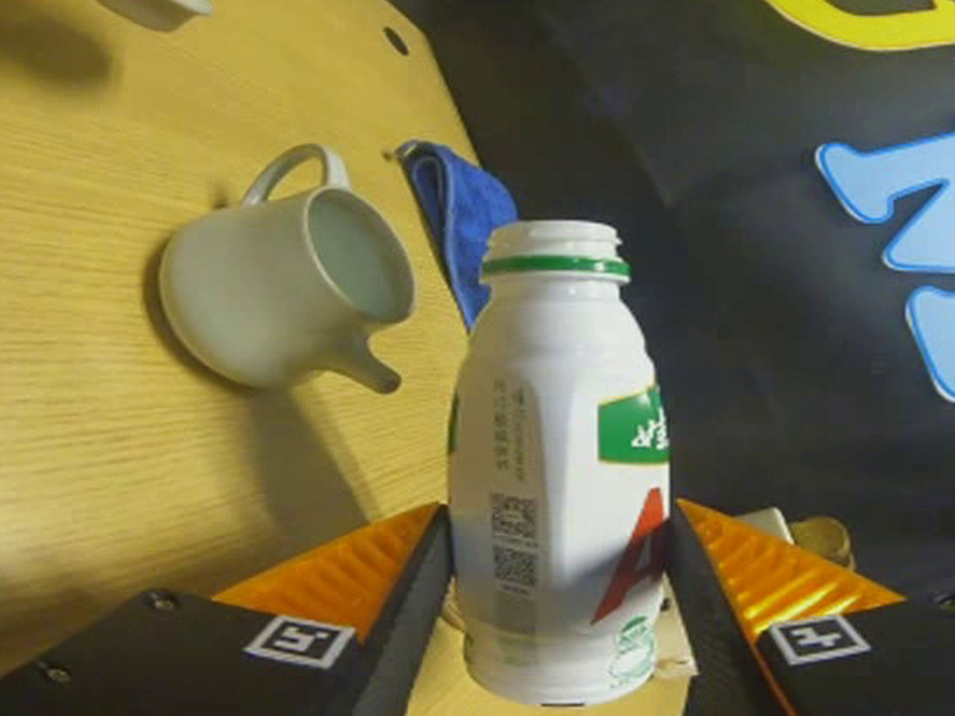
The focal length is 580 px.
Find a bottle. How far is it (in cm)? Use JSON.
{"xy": [563, 505], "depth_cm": 12.2}
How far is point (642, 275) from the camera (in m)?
0.642
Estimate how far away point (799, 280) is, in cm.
55.9
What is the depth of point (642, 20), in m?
0.656
